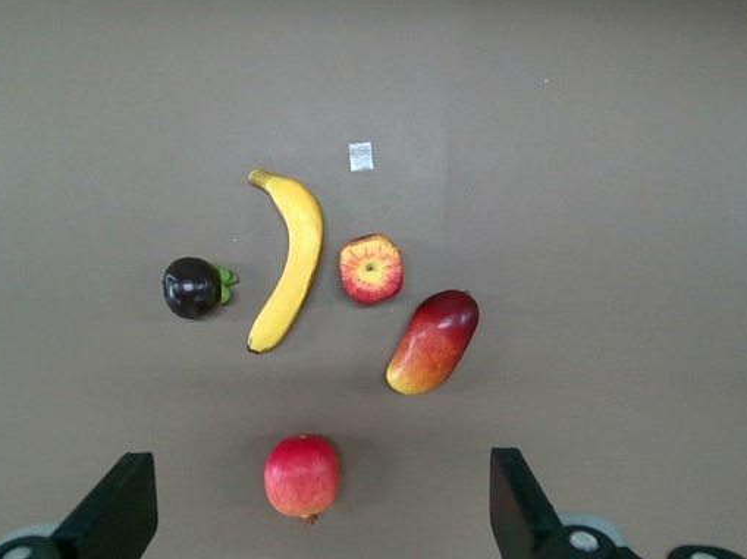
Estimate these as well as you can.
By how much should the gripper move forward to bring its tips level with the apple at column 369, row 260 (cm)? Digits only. 39.2
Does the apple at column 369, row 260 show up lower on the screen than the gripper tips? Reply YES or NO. NO
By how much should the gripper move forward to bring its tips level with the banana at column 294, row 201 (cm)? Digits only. 42.7
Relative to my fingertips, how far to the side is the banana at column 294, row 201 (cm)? 6.0 to the left
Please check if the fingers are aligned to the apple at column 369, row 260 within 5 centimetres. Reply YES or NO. YES
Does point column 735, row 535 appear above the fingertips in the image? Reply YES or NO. NO
